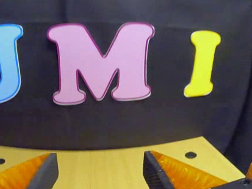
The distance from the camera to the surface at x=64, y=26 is 0.438 meters.
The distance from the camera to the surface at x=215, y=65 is 0.583 meters.
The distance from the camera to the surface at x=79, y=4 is 0.420 meters.
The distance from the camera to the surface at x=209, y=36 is 0.529 meters.
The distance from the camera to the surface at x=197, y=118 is 0.660 meters.
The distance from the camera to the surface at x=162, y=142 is 0.683 meters.
